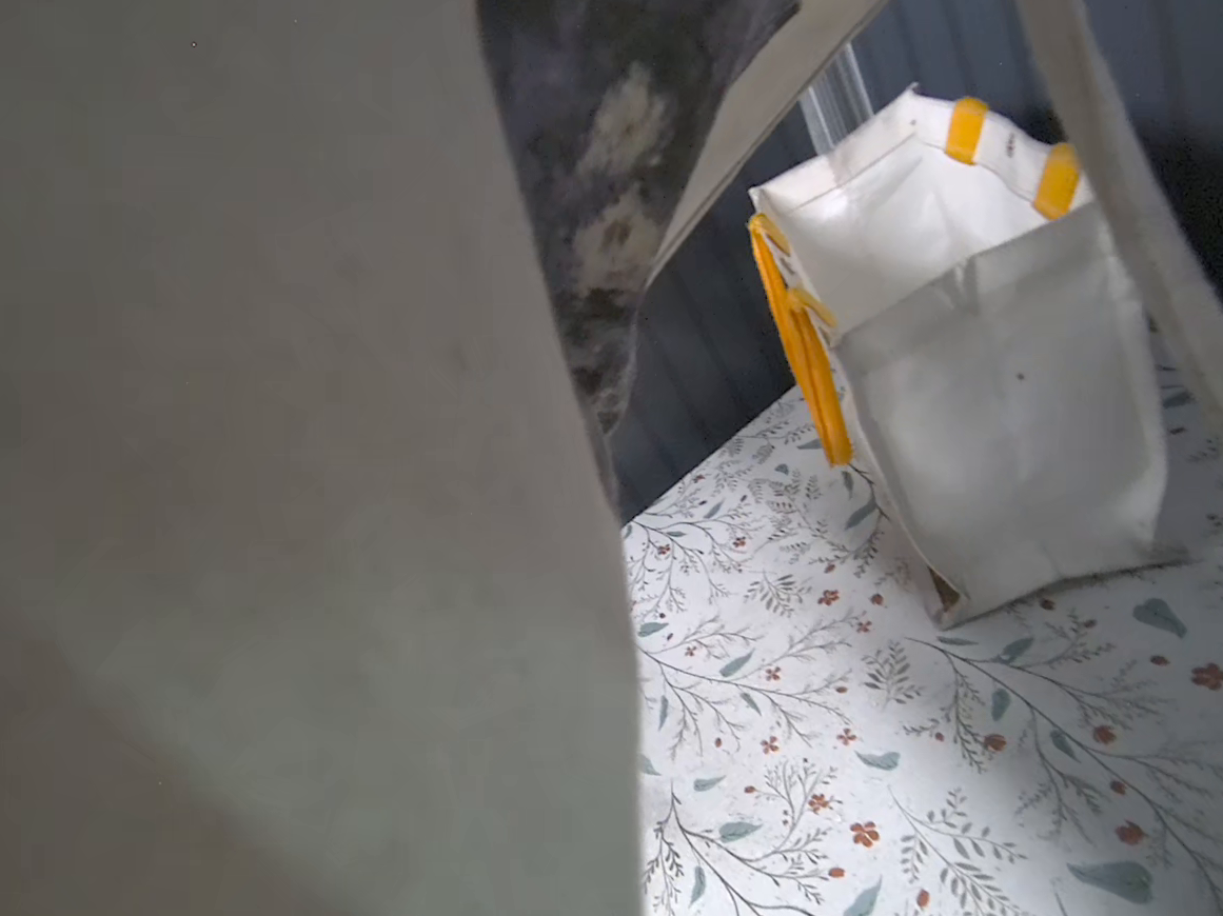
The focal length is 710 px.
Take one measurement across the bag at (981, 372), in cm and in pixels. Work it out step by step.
Real size: about 38.1 cm
Edges: (878, 113), (1063, 579)
Apparent size = sqrt((1063 - 878)^2 + (579 - 113)^2) = 501 px
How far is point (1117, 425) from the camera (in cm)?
40.9
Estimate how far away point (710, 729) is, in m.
0.573
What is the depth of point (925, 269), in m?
0.636
